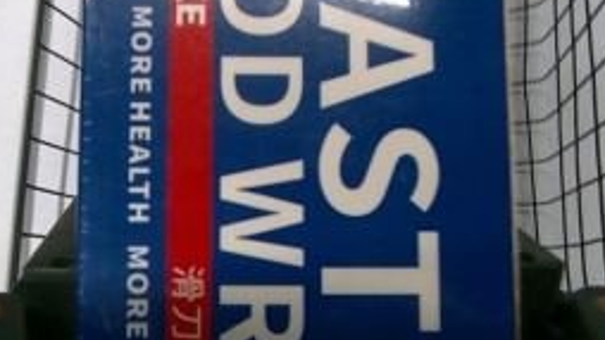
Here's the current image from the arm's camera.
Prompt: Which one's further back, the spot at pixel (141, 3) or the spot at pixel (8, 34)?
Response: The spot at pixel (8, 34).

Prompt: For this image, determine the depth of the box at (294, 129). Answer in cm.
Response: 5.6 cm.

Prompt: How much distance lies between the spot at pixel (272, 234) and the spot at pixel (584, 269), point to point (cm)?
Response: 14.7 cm.

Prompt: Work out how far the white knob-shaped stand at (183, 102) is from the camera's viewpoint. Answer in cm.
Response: I can't answer that: there isn't a white knob-shaped stand in the photo.

